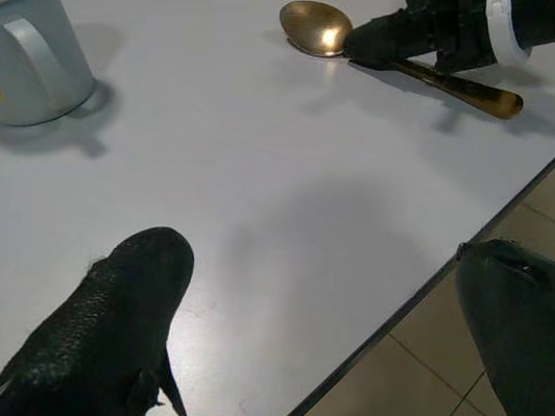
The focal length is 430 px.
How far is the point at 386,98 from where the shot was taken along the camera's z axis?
28.1cm

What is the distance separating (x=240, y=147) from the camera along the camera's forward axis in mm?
259

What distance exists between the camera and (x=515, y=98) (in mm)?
261

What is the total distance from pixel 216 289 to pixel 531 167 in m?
0.18

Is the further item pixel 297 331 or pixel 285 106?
pixel 285 106

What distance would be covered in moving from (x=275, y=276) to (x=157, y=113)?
147mm

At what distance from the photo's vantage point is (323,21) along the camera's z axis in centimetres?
31.8

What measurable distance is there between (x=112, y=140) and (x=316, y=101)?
0.435 ft

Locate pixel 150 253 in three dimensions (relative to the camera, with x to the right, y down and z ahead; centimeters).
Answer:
(-2.5, 0.9, 8.4)

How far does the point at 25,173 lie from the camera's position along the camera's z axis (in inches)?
9.84

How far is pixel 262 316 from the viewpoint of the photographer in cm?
19.1

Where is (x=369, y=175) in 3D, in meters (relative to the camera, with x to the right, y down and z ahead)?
(0.052, -0.018, 0.240)

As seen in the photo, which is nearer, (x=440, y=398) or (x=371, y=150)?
(x=371, y=150)

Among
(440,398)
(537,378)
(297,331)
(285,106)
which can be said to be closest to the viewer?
(537,378)

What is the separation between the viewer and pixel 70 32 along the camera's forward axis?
26.6 centimetres

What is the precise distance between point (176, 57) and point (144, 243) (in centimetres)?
27.2

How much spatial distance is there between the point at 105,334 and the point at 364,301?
14.7cm

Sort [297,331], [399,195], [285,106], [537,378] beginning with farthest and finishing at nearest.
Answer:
1. [285,106]
2. [399,195]
3. [297,331]
4. [537,378]

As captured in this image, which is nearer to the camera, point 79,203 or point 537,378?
point 537,378

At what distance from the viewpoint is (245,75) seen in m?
0.31

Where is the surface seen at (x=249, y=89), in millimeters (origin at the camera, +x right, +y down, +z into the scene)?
(-19, -82, 295)

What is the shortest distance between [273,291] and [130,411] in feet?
0.44

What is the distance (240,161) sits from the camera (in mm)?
252
